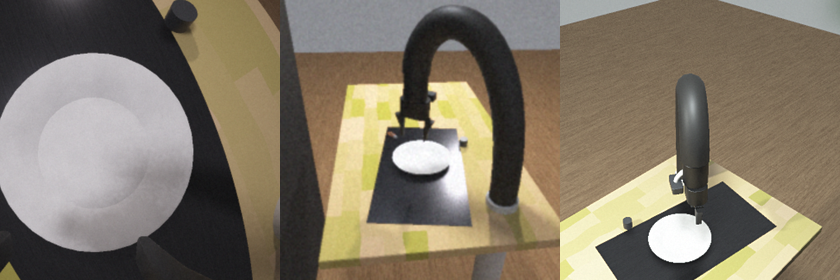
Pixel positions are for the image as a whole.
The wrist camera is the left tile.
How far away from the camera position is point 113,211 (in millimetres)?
205

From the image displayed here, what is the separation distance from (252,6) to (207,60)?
141 millimetres

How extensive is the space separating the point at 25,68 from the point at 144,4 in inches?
6.01

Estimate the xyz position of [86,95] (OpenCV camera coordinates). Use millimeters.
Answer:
(-51, -43, 205)

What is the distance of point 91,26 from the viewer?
8.36 inches

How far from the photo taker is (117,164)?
0.210m

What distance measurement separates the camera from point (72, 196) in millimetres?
200

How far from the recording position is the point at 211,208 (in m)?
0.233

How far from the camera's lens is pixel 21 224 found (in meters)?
0.192

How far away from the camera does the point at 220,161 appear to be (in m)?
0.236

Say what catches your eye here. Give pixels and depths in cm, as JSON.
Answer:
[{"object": "plate", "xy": [93, 152], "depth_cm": 20.5}, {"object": "cylinder", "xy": [180, 15], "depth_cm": 20.3}]

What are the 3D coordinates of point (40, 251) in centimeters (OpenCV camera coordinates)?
(-10.1, 11.9, 19.5)

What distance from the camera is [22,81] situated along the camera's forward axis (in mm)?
197

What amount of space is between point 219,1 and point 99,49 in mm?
181
